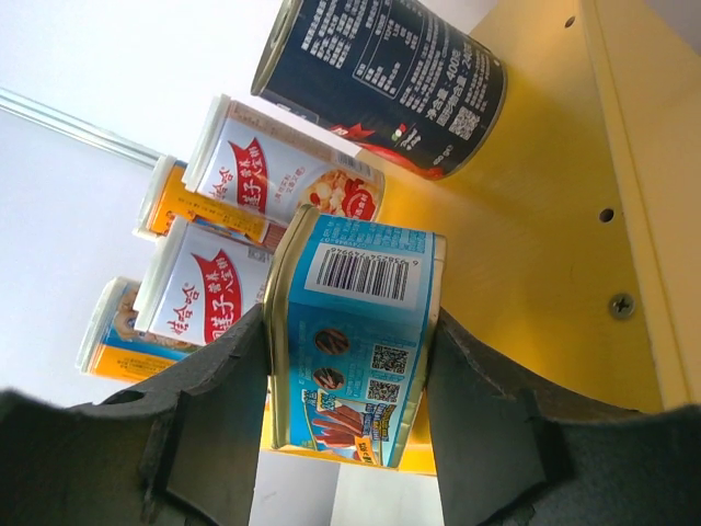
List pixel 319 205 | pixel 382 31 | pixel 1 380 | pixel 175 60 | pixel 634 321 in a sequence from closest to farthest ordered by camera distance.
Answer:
pixel 634 321 < pixel 382 31 < pixel 319 205 < pixel 175 60 < pixel 1 380

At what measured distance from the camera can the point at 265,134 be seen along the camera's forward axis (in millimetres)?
260

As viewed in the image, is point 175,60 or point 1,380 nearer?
point 175,60

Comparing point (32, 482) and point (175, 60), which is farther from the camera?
point (175, 60)

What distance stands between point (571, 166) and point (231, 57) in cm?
59.9

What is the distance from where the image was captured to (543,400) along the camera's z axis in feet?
0.233

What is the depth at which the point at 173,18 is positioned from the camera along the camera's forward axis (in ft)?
1.903

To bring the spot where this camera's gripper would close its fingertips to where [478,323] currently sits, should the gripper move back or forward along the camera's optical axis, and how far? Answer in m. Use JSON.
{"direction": "forward", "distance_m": 0.024}

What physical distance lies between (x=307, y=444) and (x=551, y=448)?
11.5 cm

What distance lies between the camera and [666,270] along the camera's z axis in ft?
0.426

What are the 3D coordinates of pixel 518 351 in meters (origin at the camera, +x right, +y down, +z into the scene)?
(0.058, 0.031, 0.151)

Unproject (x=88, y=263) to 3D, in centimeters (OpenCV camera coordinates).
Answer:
(-50.9, 0.1, 81.2)

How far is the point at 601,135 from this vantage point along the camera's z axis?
150mm

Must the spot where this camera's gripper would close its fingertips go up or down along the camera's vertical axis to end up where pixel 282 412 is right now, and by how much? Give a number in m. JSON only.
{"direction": "down", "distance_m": 0.034}

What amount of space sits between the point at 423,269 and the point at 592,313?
55 mm

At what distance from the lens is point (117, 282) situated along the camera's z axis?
11.64 inches

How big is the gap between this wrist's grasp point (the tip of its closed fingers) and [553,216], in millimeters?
83

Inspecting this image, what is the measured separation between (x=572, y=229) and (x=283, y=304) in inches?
4.02

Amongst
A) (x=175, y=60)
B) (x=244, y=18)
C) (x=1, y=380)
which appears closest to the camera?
(x=244, y=18)

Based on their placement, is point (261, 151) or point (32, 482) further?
point (261, 151)

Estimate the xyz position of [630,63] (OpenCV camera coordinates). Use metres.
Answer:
(0.120, -0.087, 0.184)

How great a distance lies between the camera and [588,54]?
168 millimetres

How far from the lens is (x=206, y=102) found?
2.381 feet

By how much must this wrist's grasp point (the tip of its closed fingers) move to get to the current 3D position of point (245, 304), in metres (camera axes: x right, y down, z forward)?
(-0.055, 0.005, 0.075)

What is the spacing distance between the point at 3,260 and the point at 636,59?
0.945 m

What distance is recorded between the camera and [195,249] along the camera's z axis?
218 mm
